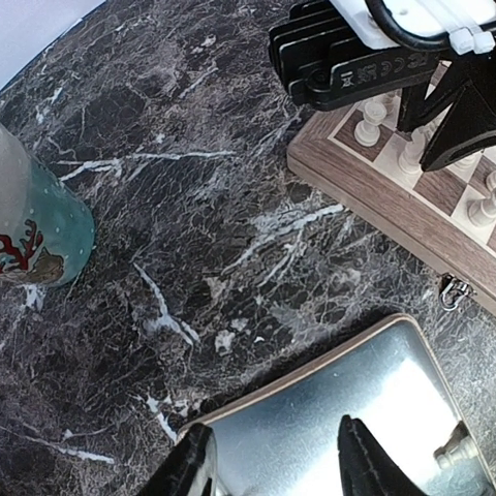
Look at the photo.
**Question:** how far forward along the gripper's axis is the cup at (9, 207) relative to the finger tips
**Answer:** approximately 3.0 in

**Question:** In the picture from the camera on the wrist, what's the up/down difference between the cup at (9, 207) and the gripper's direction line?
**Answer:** 1.9 in up

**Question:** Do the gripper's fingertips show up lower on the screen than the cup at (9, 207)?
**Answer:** yes

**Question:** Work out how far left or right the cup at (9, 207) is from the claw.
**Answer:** 5.2 in to the left

